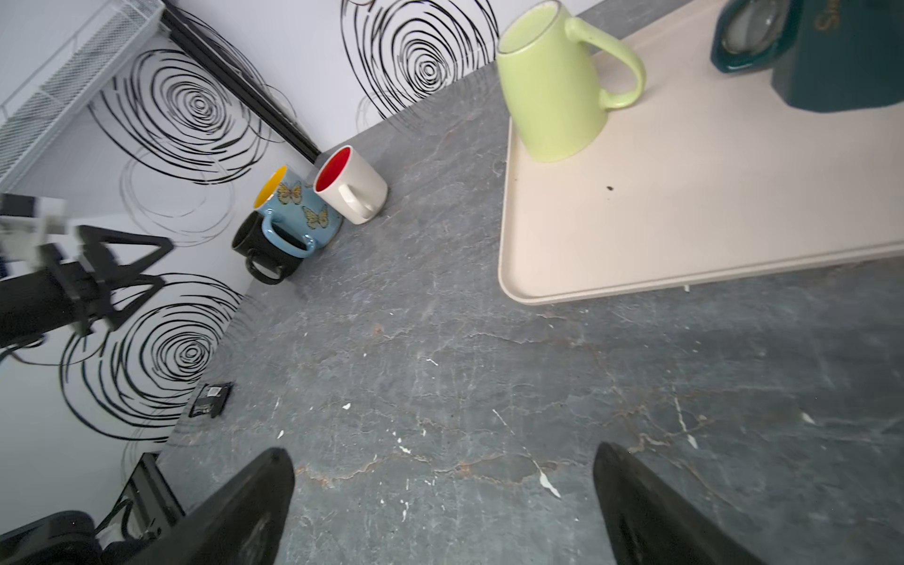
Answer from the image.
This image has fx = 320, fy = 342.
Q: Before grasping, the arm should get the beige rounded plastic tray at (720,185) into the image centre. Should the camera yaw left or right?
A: right
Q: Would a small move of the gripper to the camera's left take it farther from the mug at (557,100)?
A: yes
